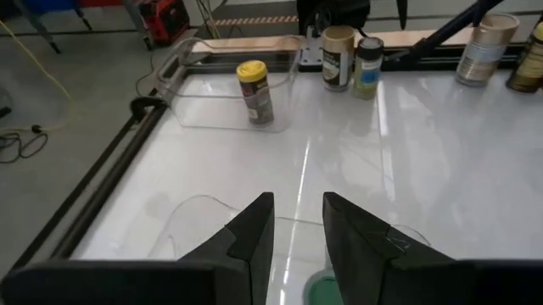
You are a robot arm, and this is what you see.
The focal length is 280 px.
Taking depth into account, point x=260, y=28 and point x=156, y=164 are 96 inches apart.
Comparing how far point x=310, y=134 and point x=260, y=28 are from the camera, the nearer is point x=310, y=134.
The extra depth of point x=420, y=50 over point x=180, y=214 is 5 inches.
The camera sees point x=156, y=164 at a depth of 19 inches.
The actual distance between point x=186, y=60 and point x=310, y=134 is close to 16 inches.
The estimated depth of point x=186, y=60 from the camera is 27 inches.
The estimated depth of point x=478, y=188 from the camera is 15 inches.
